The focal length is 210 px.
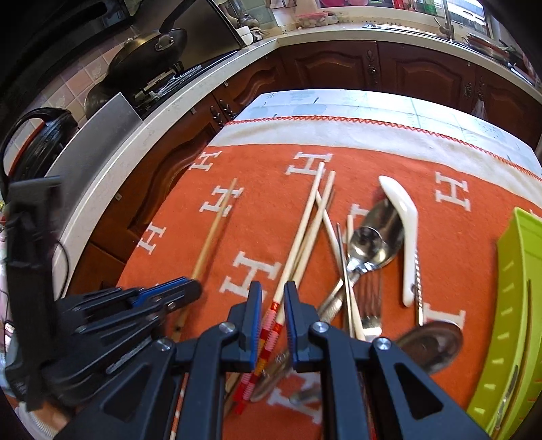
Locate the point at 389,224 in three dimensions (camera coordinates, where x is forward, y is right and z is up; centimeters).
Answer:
(14.8, 9.4, 0.7)

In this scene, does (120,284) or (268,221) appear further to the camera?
(120,284)

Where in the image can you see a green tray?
[514, 304]

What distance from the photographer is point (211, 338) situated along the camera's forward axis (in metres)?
0.071

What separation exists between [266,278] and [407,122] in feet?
0.980

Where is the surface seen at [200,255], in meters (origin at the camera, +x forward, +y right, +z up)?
(0.217, -0.079, -0.024)

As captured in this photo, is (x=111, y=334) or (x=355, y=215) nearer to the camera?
(x=111, y=334)

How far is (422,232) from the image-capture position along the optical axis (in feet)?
0.501

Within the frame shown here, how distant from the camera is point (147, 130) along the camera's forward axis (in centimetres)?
28.1

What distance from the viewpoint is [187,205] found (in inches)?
10.48

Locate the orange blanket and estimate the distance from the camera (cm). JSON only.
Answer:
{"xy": [440, 243], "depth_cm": 14.1}

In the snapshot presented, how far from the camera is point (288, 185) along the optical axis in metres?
0.227

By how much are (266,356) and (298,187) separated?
0.171 m

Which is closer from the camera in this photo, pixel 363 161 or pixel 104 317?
pixel 104 317

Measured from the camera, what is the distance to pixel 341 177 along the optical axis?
21.1 centimetres

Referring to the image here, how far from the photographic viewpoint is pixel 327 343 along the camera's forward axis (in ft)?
0.229

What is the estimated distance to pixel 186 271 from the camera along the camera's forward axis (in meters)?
0.212

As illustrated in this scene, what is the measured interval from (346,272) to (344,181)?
105 mm

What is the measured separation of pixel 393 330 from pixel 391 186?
119 mm
